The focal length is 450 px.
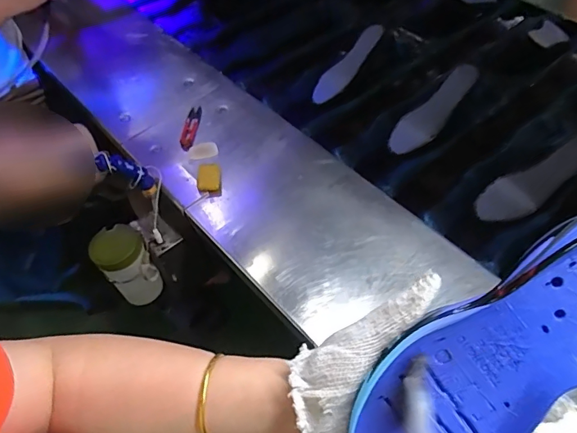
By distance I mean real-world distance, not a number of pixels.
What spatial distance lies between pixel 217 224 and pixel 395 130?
361 mm

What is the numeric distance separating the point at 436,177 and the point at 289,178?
32.6 cm

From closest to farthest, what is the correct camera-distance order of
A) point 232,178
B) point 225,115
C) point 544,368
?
point 544,368 < point 232,178 < point 225,115

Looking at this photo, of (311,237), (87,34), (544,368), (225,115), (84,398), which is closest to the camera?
(544,368)

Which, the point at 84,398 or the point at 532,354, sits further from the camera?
the point at 84,398

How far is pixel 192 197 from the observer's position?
27.07 inches

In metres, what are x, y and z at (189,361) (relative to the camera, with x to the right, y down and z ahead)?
(-0.073, 0.108, 0.332)

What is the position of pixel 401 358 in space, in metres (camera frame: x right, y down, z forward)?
(0.070, 0.089, 0.279)

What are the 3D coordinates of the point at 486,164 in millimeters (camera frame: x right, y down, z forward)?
(324, -85, 732)

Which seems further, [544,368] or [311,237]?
[311,237]

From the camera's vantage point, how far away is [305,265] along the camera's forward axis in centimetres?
61.0

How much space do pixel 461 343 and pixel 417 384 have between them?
40mm

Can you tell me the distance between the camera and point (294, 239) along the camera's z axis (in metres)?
0.632

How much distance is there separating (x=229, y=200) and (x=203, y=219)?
4.8cm

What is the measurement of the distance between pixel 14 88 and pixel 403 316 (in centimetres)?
95.2

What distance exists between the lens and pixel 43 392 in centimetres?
29.9

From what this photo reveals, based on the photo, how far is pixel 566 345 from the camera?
0.265 metres

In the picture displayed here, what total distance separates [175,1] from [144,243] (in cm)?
71.1

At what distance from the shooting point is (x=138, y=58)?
93.1 centimetres

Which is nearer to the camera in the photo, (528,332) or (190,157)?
(528,332)

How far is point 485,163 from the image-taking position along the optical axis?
2.412 feet

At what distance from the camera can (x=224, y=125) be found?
0.778 meters

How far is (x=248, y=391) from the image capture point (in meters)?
0.313
